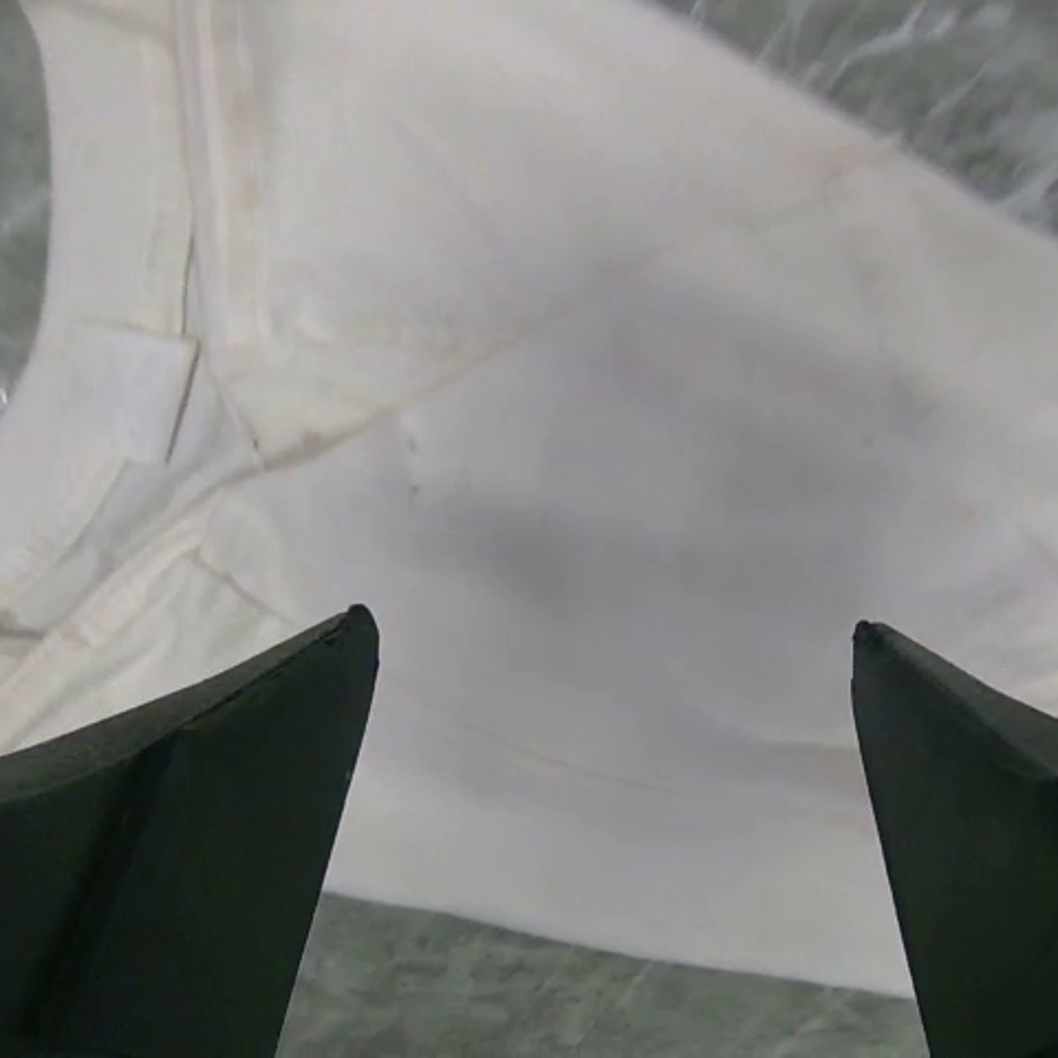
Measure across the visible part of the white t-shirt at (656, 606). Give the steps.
Actual size ~ 26.4 cm
Opposite edges: (593, 944), (758, 71)
Size in the image = sqrt((758 - 593)**2 + (944 - 71)**2) = 888 px
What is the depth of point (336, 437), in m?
0.218
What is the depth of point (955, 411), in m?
0.251
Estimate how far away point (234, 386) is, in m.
0.210
